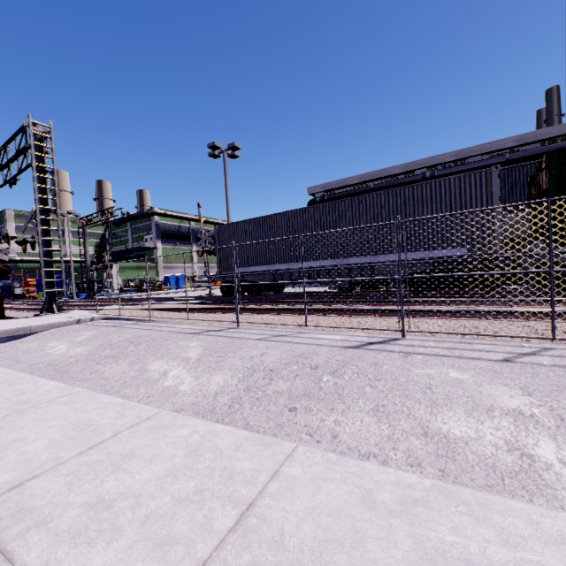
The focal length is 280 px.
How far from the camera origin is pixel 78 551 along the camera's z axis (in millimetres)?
1242

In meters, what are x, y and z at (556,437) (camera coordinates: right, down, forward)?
(2.26, 1.27, 2.34)

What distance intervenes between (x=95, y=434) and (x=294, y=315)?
5875 millimetres

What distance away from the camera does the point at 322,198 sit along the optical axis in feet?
95.9

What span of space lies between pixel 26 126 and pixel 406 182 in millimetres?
25628

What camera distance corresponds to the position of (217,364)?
470 centimetres

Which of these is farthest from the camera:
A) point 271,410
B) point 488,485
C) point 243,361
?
point 243,361

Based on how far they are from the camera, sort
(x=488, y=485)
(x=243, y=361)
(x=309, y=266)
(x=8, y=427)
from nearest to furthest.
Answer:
(x=488, y=485) < (x=8, y=427) < (x=243, y=361) < (x=309, y=266)

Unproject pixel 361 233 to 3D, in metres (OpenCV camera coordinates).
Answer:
(3.06, -1.96, 11.08)

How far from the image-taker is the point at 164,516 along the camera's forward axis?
1.40 metres

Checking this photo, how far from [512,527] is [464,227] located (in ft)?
32.2

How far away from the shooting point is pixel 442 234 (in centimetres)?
958

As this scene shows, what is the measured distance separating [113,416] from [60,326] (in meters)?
10.3

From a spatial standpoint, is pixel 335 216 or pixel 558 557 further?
pixel 335 216

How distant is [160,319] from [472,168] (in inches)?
990

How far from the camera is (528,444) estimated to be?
233 centimetres

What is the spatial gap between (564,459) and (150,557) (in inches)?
113

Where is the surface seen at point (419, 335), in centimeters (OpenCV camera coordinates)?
(263, 101, 544)

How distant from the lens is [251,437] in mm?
2049

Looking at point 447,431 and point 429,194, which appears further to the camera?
point 429,194

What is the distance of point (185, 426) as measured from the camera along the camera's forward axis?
2.26 m

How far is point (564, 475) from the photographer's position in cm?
206

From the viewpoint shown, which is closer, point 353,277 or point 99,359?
point 99,359
